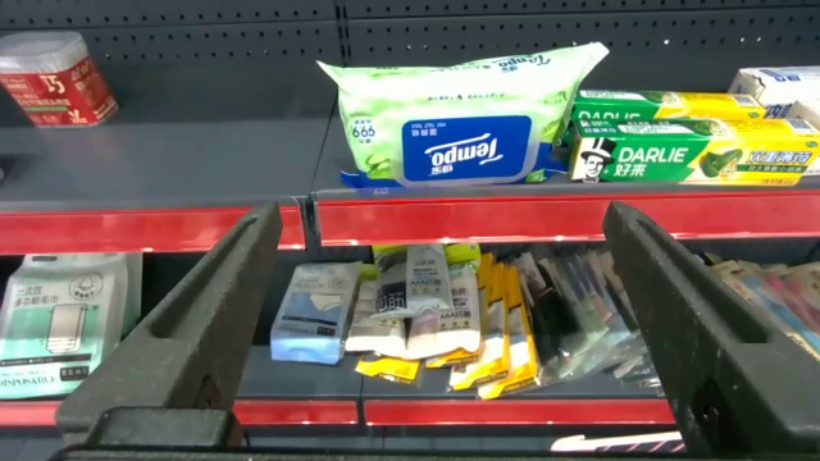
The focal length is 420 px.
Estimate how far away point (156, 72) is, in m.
0.58
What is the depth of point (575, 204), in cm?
34.6
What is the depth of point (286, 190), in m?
0.37
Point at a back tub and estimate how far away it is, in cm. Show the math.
Position in the image: (57, 77)
Endpoints: (57, 32), (59, 126)
Size in pixels = √((59 - 57)² + (126 - 32)²) = 94 px
Actual size ≈ 9.8 cm
Distance from the camera = focal length · actual size / size in pixels = 420 · 9.8 / 94 = 43.8 cm
